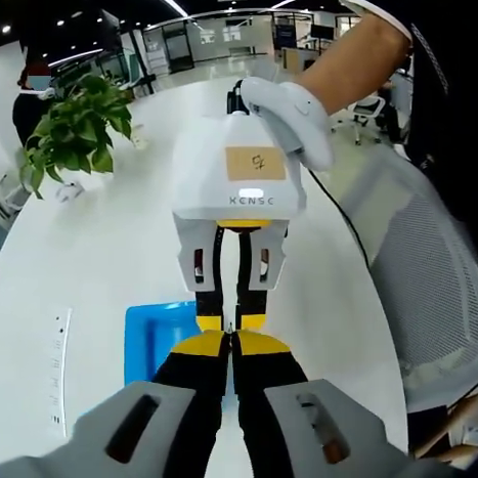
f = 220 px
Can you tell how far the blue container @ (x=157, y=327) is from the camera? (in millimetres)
305 mm.
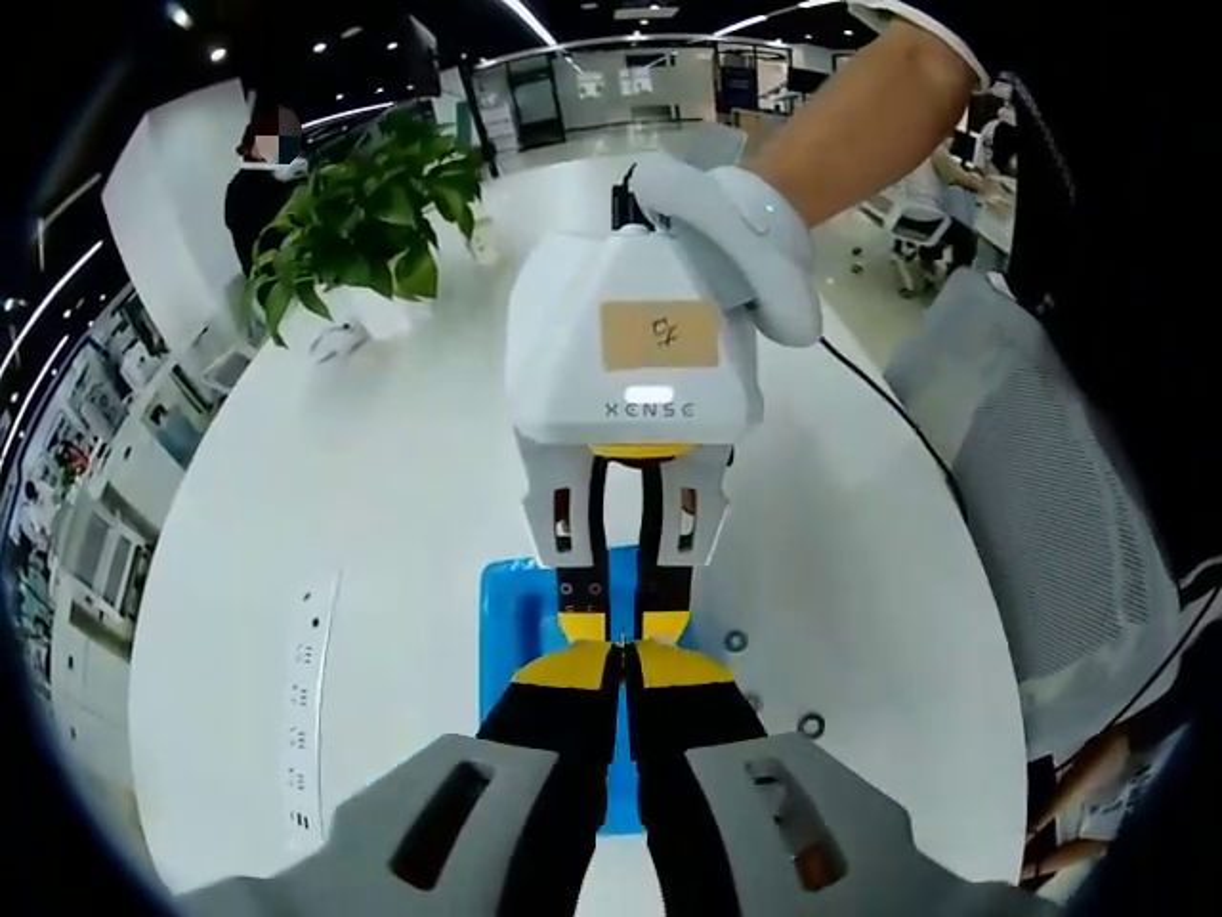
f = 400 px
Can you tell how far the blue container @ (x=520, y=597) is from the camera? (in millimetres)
262 mm.
